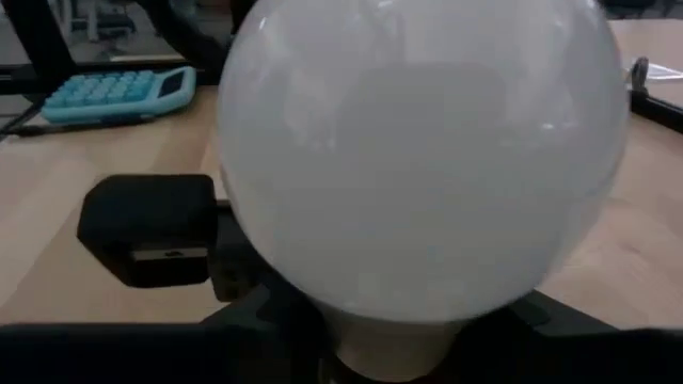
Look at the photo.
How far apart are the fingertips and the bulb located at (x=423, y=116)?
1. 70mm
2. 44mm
1
